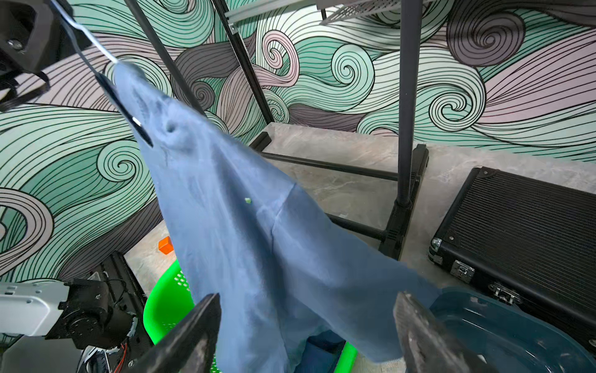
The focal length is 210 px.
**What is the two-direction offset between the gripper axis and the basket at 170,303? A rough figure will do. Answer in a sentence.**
The in-plane displacement from the gripper axis to the basket at 170,303 amounts to 26 centimeters to the left and 29 centimeters down.

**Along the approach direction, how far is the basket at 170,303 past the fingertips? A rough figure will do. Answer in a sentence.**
The gripper's remaining advance to be level with the basket at 170,303 is 20 centimeters.

